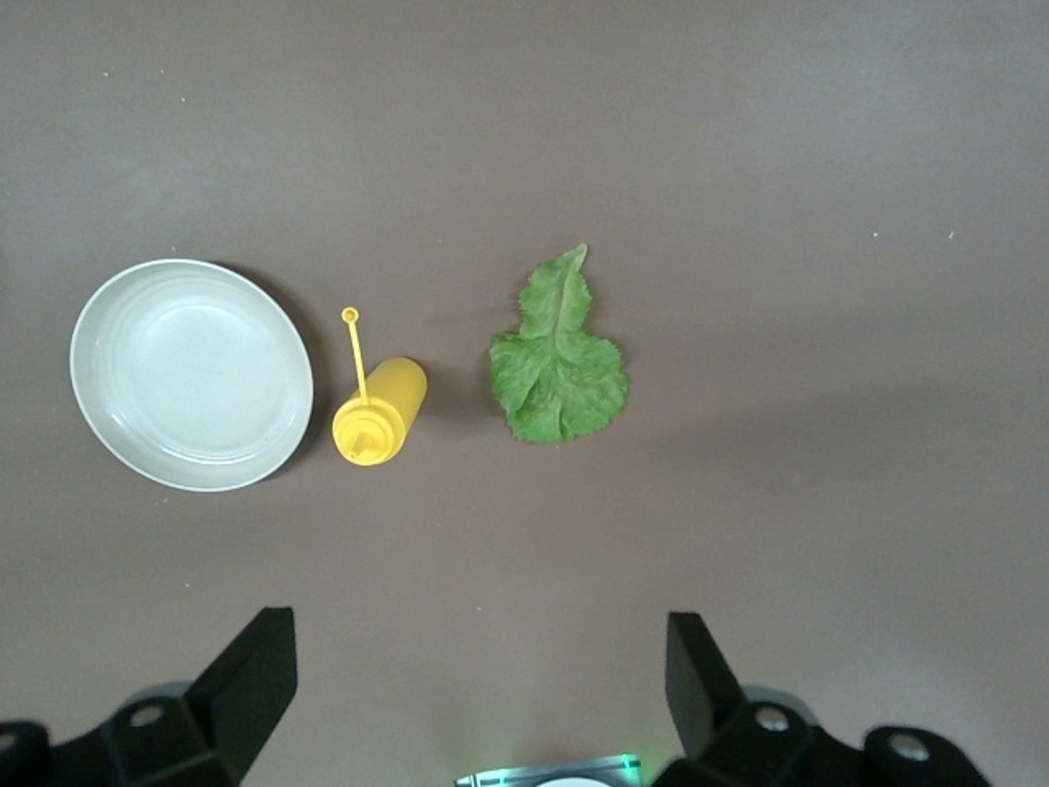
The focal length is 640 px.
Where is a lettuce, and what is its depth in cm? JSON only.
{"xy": [558, 353], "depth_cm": 52.7}
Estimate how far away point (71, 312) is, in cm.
53.4
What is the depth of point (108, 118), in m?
0.495
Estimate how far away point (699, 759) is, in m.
0.091
